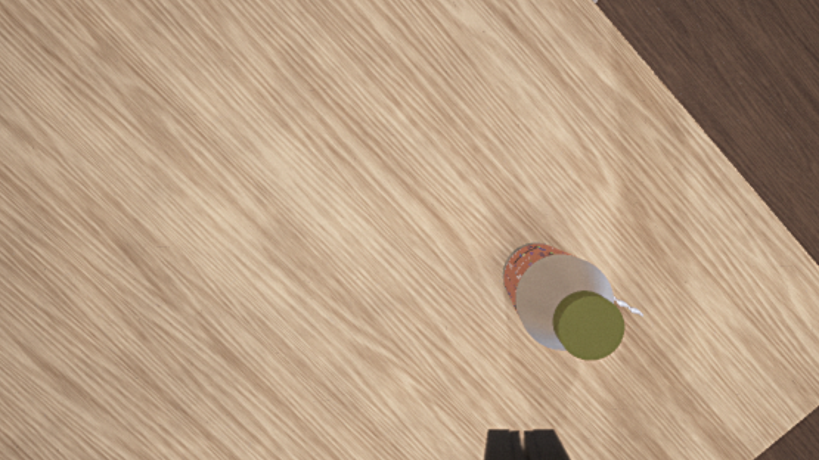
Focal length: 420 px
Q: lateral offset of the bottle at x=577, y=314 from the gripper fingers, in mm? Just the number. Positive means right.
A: 37
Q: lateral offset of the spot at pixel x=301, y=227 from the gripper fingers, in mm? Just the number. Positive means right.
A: -151
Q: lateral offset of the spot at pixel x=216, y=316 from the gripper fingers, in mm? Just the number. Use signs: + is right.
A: -227
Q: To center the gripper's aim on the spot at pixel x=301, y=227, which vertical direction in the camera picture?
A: up
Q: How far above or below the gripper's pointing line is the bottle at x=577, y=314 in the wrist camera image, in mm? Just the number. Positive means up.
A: 1
